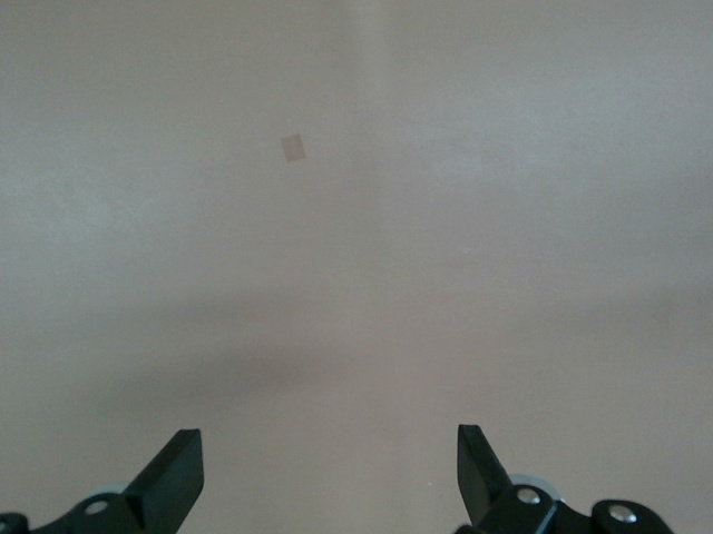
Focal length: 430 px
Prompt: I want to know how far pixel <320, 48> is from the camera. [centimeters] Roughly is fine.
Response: 50 cm

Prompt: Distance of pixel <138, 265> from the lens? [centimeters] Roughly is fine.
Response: 53 cm

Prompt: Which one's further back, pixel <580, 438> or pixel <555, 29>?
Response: Pixel <580, 438>

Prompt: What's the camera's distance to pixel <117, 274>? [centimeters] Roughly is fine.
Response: 53 cm

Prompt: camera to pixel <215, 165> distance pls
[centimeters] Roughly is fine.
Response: 52 cm

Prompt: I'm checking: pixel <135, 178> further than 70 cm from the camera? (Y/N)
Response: N

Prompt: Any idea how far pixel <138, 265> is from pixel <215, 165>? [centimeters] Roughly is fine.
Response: 16 cm

